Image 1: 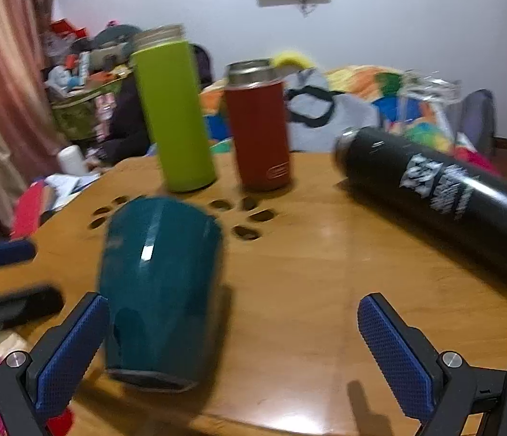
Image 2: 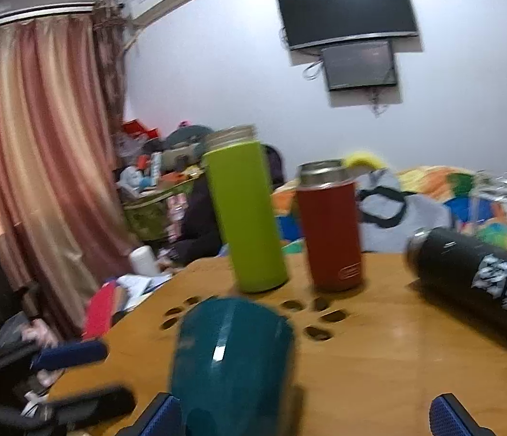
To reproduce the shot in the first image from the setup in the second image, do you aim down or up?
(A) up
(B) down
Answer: (B) down
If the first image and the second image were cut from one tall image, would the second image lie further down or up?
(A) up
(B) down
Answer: (A) up
